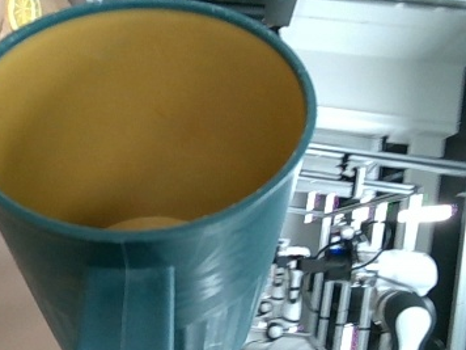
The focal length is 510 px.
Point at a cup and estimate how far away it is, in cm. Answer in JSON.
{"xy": [134, 134], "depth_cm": 16.4}
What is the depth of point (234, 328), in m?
0.134
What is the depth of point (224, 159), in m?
0.162
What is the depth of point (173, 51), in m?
0.144
